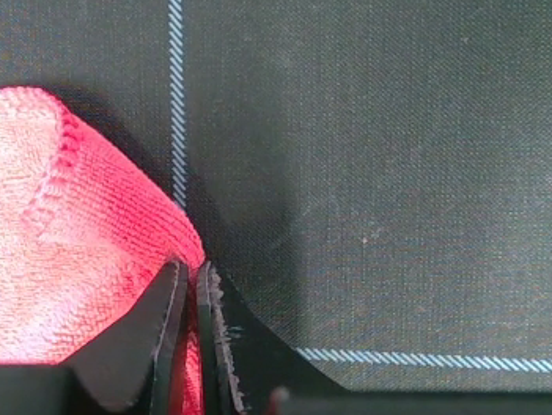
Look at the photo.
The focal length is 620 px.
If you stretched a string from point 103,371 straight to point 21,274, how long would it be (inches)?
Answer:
3.2 inches.
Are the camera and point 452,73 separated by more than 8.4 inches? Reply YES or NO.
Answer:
NO.
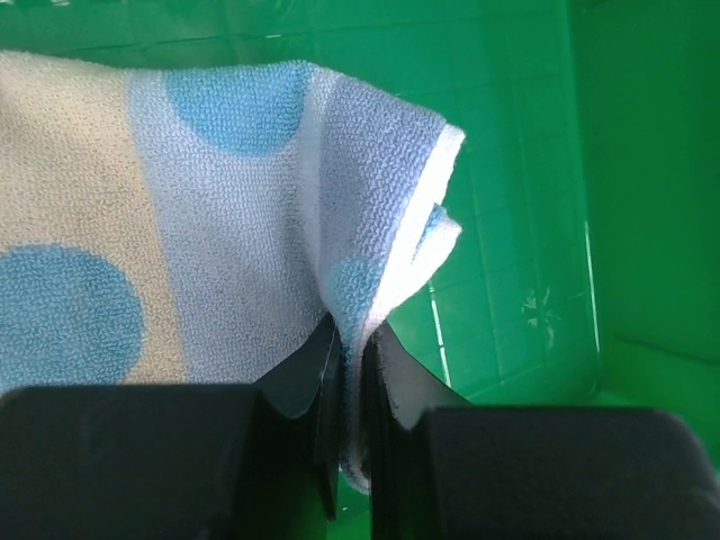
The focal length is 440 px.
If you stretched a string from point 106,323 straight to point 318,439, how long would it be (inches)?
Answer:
3.7 inches.
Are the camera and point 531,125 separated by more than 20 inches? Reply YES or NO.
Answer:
NO.
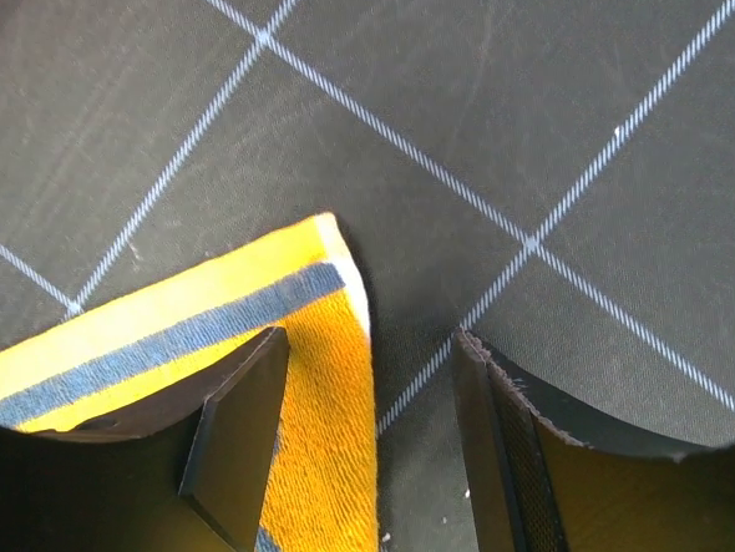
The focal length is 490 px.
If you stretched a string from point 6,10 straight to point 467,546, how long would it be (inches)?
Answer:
9.0 inches.
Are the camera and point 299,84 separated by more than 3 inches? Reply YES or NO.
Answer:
YES.
